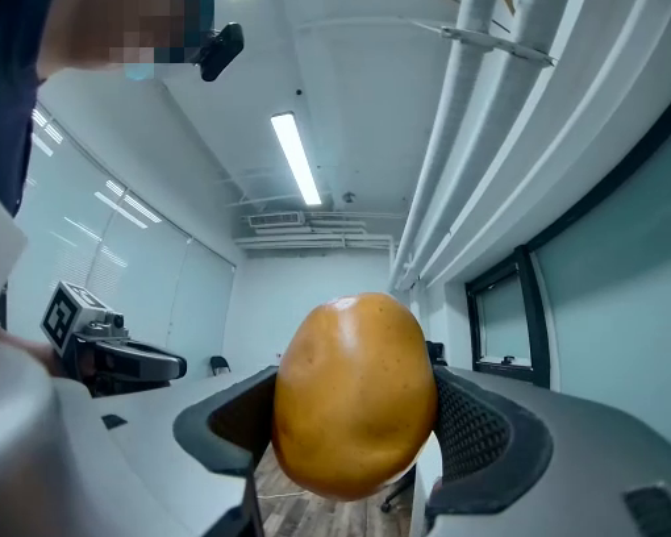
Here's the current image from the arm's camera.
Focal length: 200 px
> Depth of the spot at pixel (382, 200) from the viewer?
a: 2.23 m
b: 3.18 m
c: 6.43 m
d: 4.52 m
b
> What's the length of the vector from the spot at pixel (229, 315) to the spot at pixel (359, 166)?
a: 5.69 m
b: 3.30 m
b
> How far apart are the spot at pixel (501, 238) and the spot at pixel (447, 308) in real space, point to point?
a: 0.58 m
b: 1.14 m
b
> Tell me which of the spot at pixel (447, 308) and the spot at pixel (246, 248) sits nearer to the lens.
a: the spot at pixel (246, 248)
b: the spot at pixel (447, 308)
b
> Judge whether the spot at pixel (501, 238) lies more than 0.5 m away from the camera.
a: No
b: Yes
b
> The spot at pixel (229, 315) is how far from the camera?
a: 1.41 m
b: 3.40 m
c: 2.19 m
b
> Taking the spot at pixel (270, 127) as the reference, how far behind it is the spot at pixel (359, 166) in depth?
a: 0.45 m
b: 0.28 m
a
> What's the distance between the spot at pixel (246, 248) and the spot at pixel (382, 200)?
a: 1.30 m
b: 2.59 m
b
